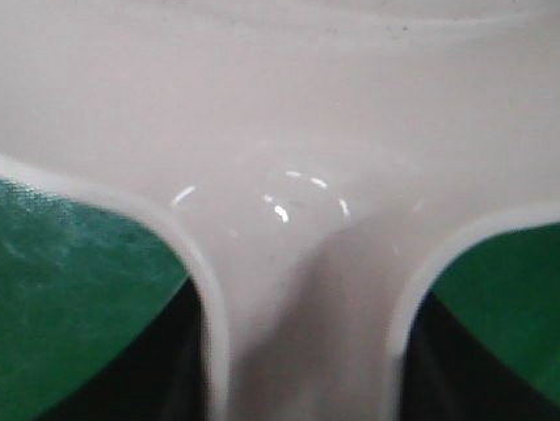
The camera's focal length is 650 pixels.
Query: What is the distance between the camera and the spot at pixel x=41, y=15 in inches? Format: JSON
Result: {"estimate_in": 4.8}
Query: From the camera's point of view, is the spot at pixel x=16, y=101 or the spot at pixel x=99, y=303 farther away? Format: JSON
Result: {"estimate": "spot at pixel x=99, y=303"}
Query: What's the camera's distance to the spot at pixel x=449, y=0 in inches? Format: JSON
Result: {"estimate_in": 5.7}
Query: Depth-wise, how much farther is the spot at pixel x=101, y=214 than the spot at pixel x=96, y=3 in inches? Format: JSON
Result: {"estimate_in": 1.6}
